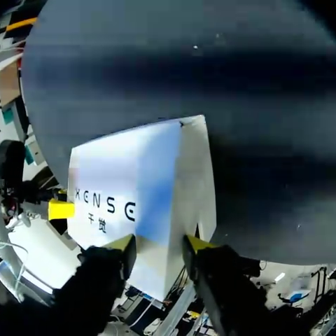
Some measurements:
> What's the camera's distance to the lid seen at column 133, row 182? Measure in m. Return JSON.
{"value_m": 0.112}
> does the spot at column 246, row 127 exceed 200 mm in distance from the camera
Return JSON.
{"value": false}
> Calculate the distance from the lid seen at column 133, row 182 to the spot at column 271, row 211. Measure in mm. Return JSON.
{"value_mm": 144}
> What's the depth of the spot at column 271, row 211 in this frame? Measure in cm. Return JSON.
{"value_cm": 12.6}
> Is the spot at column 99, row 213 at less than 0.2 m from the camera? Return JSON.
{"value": true}
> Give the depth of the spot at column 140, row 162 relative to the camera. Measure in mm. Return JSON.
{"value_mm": 111}
